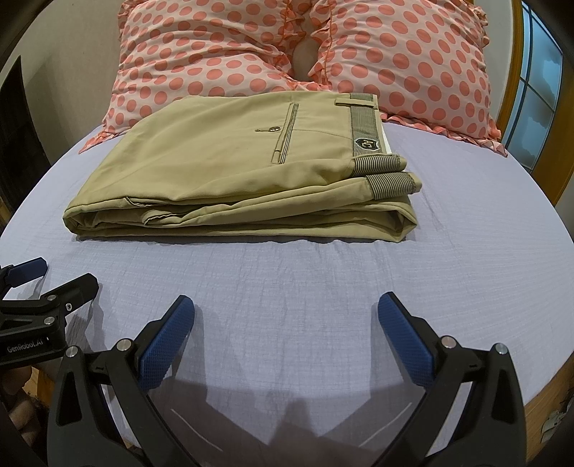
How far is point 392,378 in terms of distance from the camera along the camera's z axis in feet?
0.287

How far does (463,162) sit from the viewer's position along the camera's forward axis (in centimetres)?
23.3

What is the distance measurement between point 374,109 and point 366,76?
0.116 m

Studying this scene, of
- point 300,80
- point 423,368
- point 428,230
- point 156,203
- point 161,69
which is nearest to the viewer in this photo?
point 423,368

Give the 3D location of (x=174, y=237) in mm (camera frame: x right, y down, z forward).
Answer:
(-83, 2, 150)

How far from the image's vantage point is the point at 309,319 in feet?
0.370

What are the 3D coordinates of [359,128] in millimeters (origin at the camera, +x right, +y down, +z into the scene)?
(80, -116, 214)

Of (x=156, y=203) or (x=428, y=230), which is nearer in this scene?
(x=156, y=203)

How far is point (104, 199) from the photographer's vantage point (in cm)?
12.7

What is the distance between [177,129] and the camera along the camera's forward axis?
21.6 cm

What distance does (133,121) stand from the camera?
31.5 cm

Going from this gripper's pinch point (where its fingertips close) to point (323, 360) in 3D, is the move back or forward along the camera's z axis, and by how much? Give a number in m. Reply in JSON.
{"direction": "back", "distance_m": 0.031}

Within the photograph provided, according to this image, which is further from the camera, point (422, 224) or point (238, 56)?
point (238, 56)

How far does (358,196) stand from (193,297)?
118mm

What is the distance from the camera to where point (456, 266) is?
0.422 ft

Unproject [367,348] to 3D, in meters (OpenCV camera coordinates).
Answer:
(0.043, 0.060, 0.100)

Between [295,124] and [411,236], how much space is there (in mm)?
158

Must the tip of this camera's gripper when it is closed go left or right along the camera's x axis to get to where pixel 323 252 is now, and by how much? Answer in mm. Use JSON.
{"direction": "right", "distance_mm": 23}

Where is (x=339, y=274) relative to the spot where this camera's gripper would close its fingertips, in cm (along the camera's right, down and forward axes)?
(3.1, -1.2, 0.1)

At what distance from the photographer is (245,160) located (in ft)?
0.546

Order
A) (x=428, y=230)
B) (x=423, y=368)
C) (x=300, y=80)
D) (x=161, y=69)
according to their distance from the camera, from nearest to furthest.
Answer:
(x=423, y=368) → (x=428, y=230) → (x=161, y=69) → (x=300, y=80)

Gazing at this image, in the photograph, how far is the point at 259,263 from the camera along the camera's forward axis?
0.136 meters

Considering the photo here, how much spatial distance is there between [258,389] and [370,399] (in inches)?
2.20

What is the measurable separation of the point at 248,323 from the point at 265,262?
4.1 cm

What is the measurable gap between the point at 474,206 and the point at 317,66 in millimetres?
365

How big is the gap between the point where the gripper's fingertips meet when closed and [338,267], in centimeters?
3.5

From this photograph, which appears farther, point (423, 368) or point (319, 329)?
point (319, 329)
